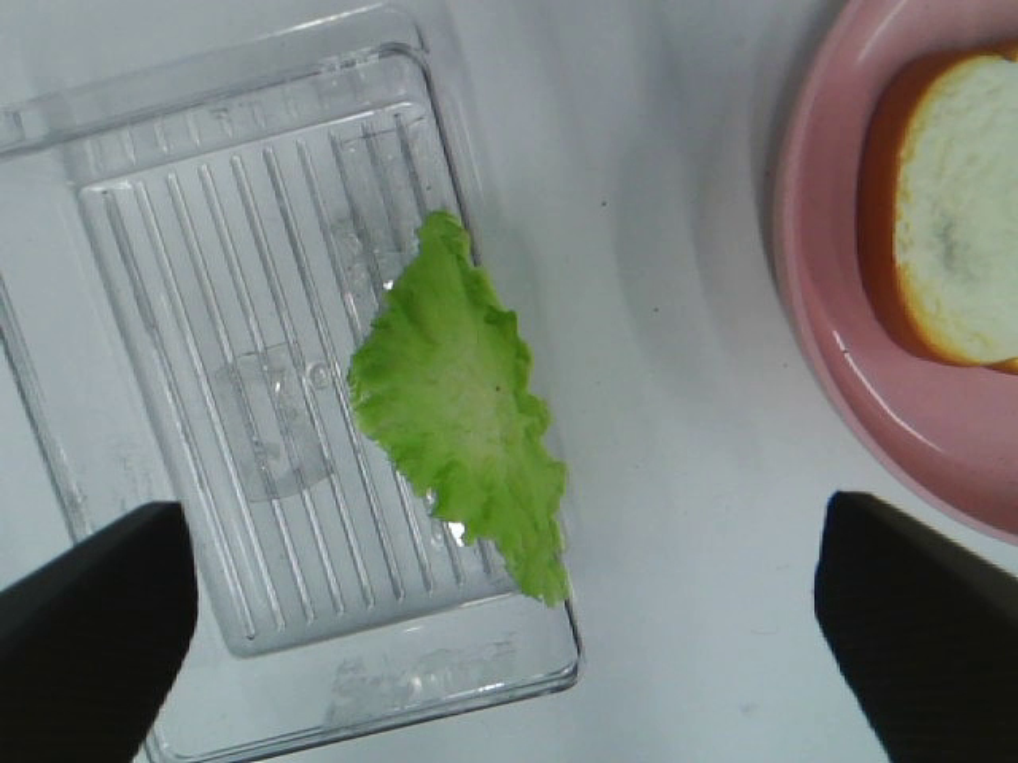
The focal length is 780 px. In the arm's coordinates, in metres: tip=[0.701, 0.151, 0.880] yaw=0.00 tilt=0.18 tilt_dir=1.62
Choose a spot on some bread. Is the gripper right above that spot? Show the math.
Bread: at (939, 170)
Going straight down, the gripper lands at: (502, 387)
Offset right in the image ≈ 0.125 m
Offset up in the image ≈ 0.064 m
Image right, in the arm's axes = (cos(yaw), sin(yaw)) = (cos(0.00), sin(0.00)) = (1.000, 0.000)
Image up, in the arm's axes = (-sin(yaw), cos(yaw)) = (0.000, 1.000)
Move = offset right × image right + offset up × image up = 0.125 × (1.000, 0.000) + 0.064 × (0.000, 1.000) = (0.125, 0.064) m
New position = tip + move = (0.701, 0.151) + (0.125, 0.064) = (0.826, 0.215) m
Distance to move = √(0.125² + 0.064²) = 0.140 m
Lined up (within 0.02 m)? 0.140 ≥ 0.02, so no
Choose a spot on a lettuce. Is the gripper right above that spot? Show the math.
Lettuce: at (439, 369)
Going straight down, the gripper lands at: (502, 387)
Offset right in the image ≈ -0.020 m
Offset up in the image ≈ -0.001 m
Image right, in the arm's axes = (cos(yaw), sin(yaw)) = (cos(0.00), sin(0.00)) = (1.000, 0.000)
Image up, in the arm's axes = (-sin(yaw), cos(yaw)) = (0.000, 1.000)
Move = offset right × image right + offset up × image up = -0.020 × (1.000, 0.000) + (-0.001) × (0.000, 1.000) = (-0.020, -0.001) m
New position = tip + move = (0.701, 0.151) + (-0.020, -0.001) = (0.681, 0.150) m
Distance to move = √((-0.020)² + (-0.001)²) = 0.02002 m
Lined up (within 0.02 m)? 0.02002 ≥ 0.02, so no
